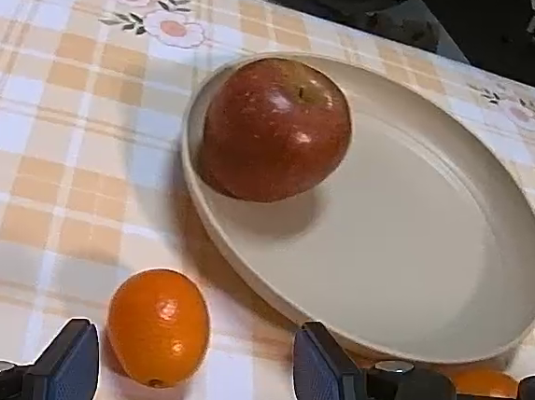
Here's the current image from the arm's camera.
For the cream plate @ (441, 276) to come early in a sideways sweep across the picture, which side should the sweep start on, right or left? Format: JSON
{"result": "right"}
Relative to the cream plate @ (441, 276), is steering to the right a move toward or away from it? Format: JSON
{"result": "toward"}
